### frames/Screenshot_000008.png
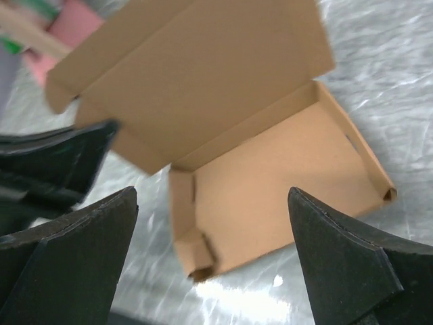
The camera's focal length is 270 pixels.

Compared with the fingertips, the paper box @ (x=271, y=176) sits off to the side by 6 centimeters to the right.
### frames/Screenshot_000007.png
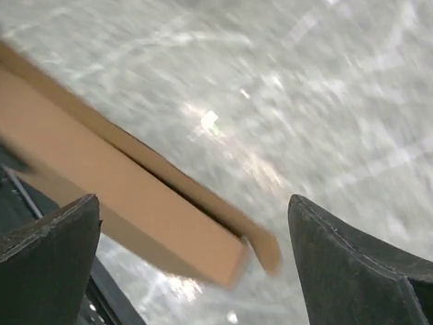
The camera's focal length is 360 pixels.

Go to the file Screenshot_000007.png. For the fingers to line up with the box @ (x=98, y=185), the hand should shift 5 centimeters to the left.
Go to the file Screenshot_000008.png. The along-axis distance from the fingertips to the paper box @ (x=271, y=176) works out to 10 centimeters.
